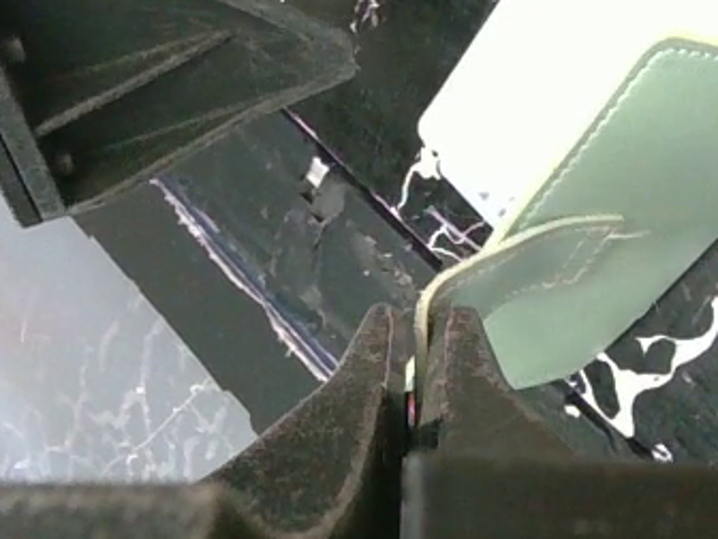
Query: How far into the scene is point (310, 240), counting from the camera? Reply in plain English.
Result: The distance from the camera to point (310, 240) is 33 centimeters.
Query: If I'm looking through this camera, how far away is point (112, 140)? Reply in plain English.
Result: The depth at point (112, 140) is 22 centimeters.
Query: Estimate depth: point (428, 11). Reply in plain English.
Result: Looking through the camera, point (428, 11) is about 27 centimeters away.
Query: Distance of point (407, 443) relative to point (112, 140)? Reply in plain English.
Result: The vector from point (112, 140) to point (407, 443) has a length of 15 centimeters.
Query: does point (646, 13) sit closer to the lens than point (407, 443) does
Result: No
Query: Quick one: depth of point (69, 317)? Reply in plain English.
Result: The camera is separated from point (69, 317) by 48 centimeters.
